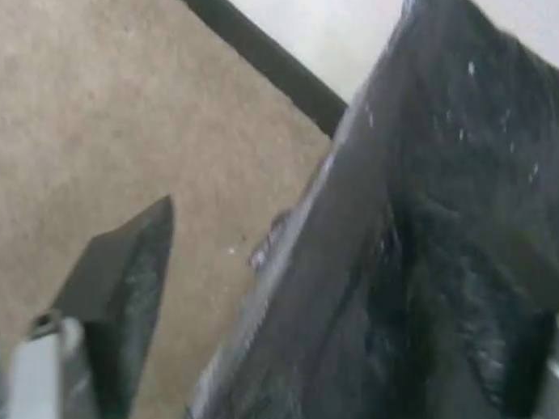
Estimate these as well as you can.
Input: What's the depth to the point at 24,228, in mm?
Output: 445 millimetres
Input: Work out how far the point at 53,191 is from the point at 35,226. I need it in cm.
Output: 4.0 centimetres
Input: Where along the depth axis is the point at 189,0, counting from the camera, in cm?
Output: 64.3 centimetres
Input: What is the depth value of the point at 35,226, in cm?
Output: 44.9 centimetres
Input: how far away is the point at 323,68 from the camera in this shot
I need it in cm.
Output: 57.3 centimetres
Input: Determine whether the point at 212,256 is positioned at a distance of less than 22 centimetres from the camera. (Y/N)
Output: N
